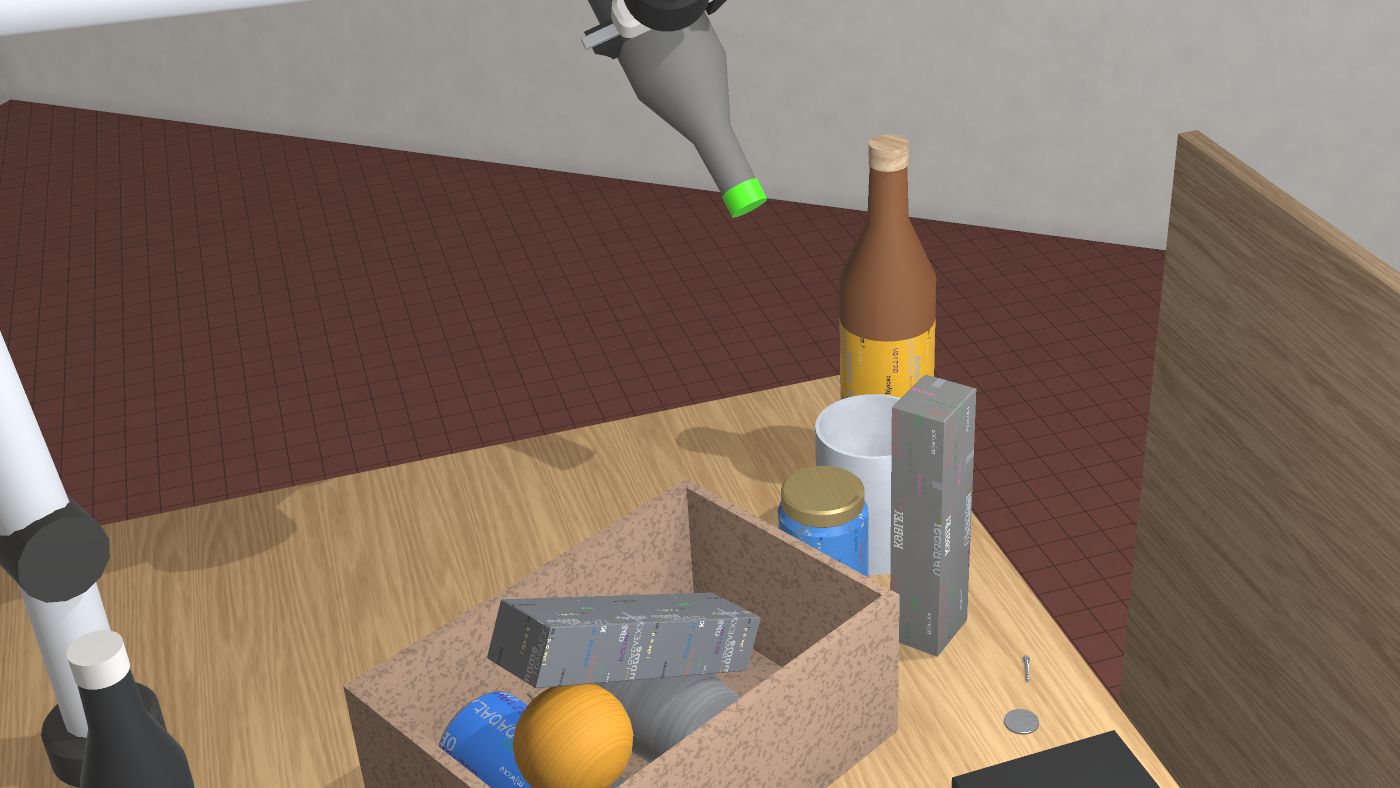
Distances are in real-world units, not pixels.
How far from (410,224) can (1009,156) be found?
1264 millimetres

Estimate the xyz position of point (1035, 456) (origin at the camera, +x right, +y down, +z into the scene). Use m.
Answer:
(0.549, 0.102, 2.801)

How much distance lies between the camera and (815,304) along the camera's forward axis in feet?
10.724

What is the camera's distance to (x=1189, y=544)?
1704 millimetres

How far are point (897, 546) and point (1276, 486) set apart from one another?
48.8 centimetres

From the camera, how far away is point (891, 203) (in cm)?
129.6

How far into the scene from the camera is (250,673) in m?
1.268

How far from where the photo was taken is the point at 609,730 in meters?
1.002

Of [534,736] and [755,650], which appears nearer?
[534,736]

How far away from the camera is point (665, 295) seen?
333.0 cm

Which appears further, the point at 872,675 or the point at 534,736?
the point at 872,675

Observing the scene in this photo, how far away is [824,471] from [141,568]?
1.844ft

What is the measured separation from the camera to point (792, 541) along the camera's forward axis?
1.173 meters

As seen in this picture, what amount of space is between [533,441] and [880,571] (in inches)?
14.00

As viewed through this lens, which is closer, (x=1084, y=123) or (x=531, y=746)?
(x=531, y=746)

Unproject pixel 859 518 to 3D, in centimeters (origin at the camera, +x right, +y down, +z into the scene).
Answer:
(11.7, 9.1, 125.1)

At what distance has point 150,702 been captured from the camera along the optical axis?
119.4cm
